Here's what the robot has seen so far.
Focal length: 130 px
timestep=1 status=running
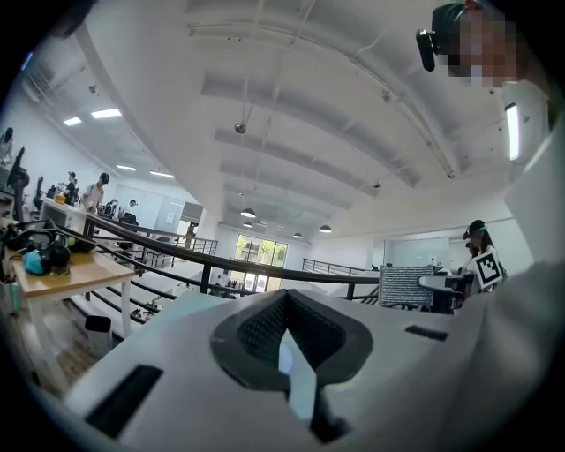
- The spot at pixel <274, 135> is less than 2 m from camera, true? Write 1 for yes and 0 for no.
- 0
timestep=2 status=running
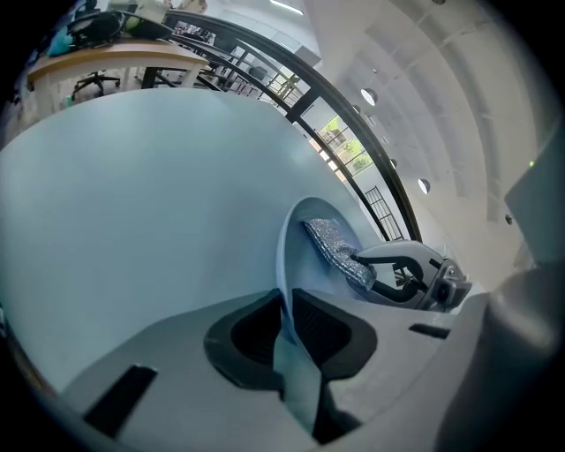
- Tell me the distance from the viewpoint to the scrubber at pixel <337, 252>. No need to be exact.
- 0.2 m
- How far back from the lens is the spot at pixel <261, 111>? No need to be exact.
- 0.4 m
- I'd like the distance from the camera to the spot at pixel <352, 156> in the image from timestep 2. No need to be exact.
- 5.5 m
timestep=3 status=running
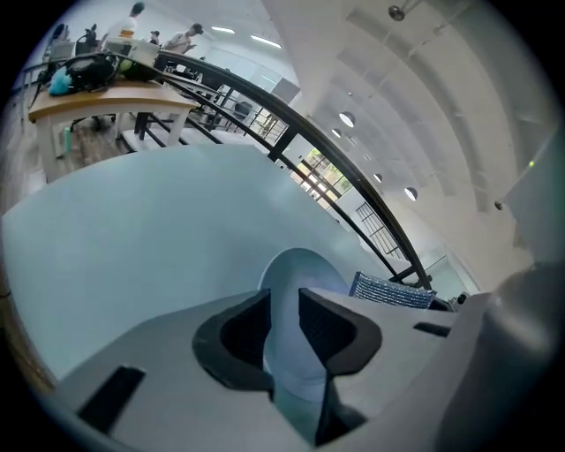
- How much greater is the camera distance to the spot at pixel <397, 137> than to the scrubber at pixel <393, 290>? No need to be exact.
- 3.2 m
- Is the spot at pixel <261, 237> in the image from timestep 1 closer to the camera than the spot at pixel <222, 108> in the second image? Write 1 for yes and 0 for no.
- 0
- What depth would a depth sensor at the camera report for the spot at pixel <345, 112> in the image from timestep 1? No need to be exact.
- 2.1 m
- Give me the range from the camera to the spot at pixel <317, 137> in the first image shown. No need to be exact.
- 2.9 m
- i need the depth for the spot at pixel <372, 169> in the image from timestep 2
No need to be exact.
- 5.4 m
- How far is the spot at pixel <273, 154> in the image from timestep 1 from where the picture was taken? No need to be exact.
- 3.6 m
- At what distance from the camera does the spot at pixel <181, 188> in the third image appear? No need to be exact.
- 0.2 m
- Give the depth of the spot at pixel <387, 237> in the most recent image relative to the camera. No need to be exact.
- 4.7 m
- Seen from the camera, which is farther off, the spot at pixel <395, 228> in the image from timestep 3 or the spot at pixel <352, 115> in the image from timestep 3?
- the spot at pixel <352, 115> in the image from timestep 3
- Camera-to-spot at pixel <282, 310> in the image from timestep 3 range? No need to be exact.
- 0.2 m
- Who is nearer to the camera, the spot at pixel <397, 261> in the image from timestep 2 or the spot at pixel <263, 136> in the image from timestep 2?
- the spot at pixel <397, 261> in the image from timestep 2
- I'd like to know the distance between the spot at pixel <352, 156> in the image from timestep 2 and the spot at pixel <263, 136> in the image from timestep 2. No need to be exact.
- 6.9 m
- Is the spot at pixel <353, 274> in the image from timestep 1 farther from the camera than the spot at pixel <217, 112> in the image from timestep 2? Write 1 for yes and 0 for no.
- 1
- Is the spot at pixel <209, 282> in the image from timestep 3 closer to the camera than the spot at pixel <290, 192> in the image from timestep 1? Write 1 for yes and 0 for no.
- 1
